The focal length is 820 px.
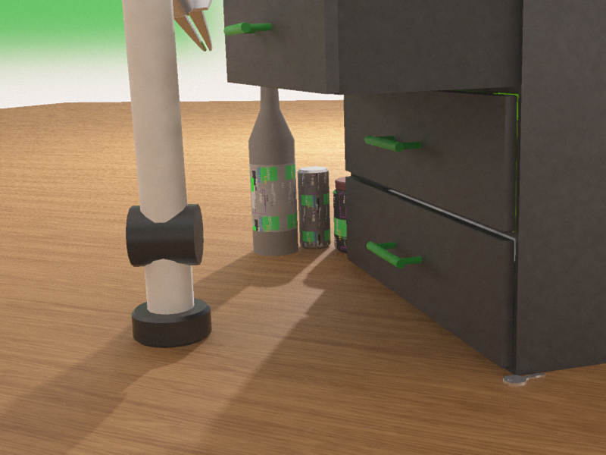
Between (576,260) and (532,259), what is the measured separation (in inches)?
1.93

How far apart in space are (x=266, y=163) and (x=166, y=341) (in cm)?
46.3

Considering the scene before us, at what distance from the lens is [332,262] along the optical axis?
4.265 feet

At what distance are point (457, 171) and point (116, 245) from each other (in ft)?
2.553

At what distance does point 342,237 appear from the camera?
4.412 feet

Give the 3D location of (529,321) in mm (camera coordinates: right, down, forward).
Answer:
(223, 93, 813)

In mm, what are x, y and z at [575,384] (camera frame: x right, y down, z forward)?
(264, 151, 798)

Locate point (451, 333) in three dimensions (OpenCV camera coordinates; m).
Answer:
(0.172, 0.122, 0.954)

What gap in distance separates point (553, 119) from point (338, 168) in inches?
62.48

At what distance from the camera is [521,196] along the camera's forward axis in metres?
0.785

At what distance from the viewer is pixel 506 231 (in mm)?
798

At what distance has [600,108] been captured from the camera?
790 mm

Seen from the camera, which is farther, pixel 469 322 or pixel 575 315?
pixel 469 322

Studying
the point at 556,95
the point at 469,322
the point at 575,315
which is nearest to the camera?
the point at 556,95

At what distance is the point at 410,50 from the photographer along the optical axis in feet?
2.424

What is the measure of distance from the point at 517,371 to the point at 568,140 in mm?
232

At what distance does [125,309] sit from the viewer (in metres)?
1.091

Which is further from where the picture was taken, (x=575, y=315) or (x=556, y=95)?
(x=575, y=315)

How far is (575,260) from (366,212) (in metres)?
0.410

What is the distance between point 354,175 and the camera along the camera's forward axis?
1.265 meters

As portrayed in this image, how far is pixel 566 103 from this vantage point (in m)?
0.779

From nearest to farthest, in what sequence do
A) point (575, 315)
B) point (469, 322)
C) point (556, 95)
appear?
point (556, 95) < point (575, 315) < point (469, 322)
